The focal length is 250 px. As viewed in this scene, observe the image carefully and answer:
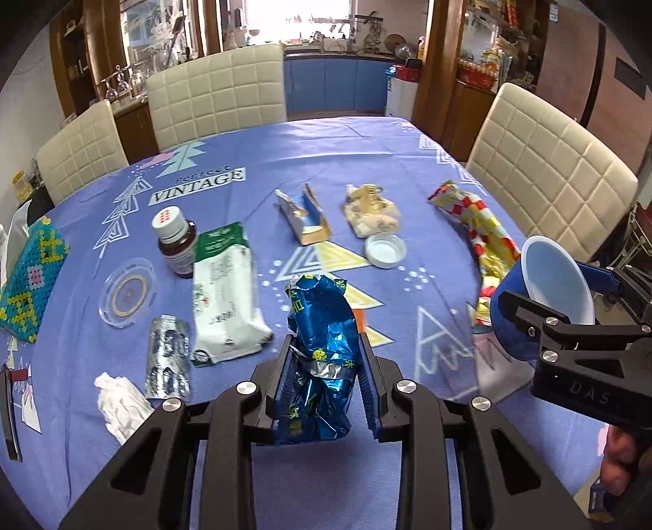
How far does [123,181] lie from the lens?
37.7 centimetres

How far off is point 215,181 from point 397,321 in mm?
323

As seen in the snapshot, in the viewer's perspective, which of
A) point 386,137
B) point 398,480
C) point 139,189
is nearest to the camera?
point 398,480

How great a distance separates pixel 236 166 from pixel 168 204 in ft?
0.416

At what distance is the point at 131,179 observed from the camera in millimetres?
374

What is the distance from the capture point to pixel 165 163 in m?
0.399

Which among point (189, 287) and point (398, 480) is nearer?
point (398, 480)

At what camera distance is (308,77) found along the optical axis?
2.146 metres

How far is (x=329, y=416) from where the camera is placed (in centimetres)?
9.6

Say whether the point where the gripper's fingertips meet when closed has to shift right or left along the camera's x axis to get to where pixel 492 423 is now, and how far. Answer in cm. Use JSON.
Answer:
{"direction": "right", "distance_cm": 4.9}

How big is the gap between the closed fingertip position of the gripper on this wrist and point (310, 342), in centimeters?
3.5

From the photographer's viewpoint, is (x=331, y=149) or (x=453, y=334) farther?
(x=331, y=149)

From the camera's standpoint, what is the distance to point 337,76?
7.146 feet

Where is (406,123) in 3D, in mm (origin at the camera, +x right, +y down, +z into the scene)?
(193, -369, 497)

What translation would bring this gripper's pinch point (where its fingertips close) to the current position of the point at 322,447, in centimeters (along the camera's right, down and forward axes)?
(-0.2, 8.8, 2.0)

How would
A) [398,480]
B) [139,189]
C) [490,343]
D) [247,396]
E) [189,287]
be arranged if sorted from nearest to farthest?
[247,396], [398,480], [490,343], [189,287], [139,189]

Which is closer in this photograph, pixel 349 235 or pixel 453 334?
pixel 453 334

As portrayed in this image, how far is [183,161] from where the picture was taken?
39.3 cm

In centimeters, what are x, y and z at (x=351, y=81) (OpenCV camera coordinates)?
(29.6, -228.0, 225.4)

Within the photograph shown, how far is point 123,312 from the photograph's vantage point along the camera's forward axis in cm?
20.8

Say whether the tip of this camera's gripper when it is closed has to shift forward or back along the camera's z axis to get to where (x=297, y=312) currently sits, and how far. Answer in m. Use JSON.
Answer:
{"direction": "back", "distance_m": 0.032}

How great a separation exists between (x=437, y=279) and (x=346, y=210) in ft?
0.415

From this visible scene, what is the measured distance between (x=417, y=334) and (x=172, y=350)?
0.687 feet

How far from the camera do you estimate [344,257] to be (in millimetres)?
251

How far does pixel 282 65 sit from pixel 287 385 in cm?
71.1

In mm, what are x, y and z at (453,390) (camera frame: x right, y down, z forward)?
(105, 94, 172)

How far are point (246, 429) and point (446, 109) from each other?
6.438 feet
